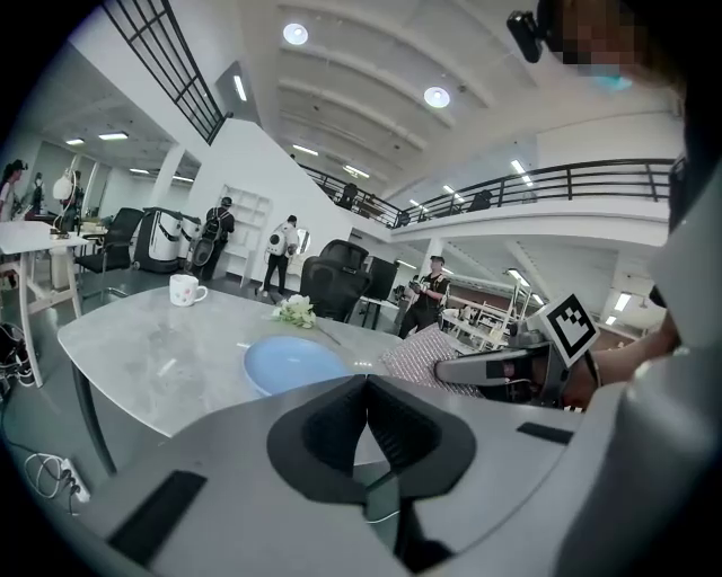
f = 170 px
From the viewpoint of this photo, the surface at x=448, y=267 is 193 inches away.
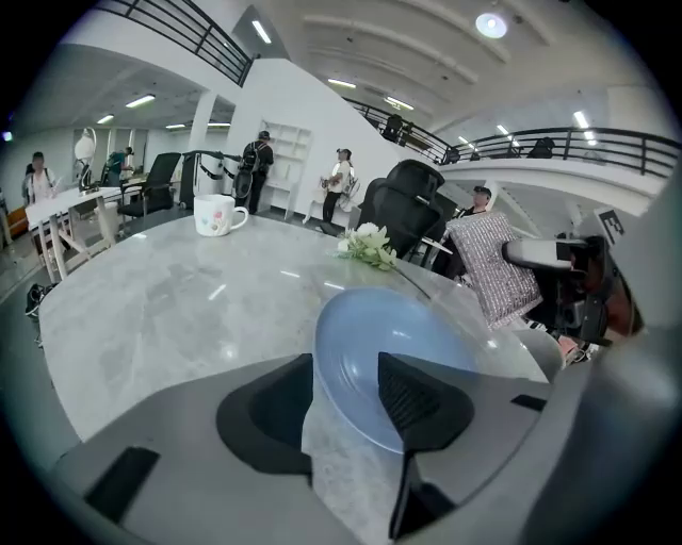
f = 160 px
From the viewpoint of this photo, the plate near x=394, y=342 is 9 inches away.
